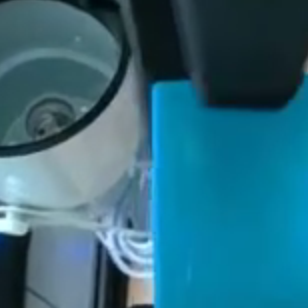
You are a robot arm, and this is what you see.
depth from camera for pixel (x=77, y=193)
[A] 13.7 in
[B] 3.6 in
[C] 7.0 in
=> [A] 13.7 in
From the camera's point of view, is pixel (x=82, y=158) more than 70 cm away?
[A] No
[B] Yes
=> [A] No
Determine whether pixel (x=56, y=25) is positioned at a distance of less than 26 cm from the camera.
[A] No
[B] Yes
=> [A] No
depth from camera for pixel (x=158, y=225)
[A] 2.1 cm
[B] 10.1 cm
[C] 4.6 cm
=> [B] 10.1 cm
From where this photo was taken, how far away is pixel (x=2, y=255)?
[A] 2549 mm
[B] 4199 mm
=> [A] 2549 mm
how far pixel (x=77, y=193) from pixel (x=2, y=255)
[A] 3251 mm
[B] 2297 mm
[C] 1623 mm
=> [B] 2297 mm
